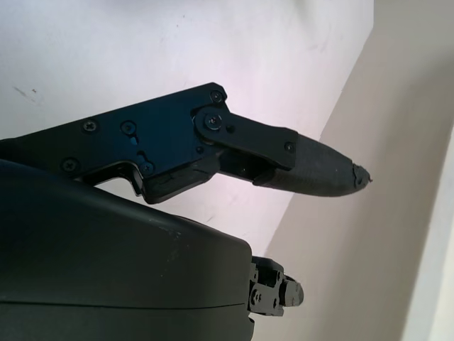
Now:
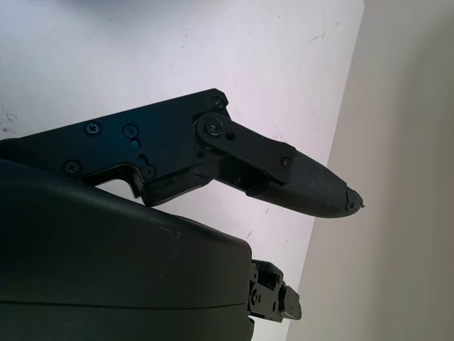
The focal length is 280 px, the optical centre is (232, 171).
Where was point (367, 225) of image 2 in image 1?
[328, 234]
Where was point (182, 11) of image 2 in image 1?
out of view
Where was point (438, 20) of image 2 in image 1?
[436, 55]
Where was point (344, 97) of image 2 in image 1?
[334, 110]
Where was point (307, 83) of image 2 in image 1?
[298, 88]
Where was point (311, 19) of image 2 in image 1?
[315, 28]
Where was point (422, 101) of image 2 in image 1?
[404, 128]
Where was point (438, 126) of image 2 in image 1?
[412, 154]
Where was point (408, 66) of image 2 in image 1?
[399, 93]
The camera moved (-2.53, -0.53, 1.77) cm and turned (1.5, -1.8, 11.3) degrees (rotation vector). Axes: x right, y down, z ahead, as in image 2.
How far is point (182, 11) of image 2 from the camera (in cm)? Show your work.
In image 1: out of view, so can't triangulate
Depth: about 25.4 cm
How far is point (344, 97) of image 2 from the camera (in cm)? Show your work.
In image 1: (334, 110)
Lens distortion: small
With the camera's turn undone = (334, 110) rotated by (-1.5, 1.8, -11.3) degrees = (330, 97)
Parallax in x = 330 - 344 = -14 px
Pixels from centre = 330 - 232 = 98 px
Depth = (focal length * move right - pixels from centre * move ahead) / parallax = (280 * (-2.53) - 98 * 1.77) / (-14) = (-708.4 - 173.46) / (-14) = -881.86 / (-14) = 63.0 cm
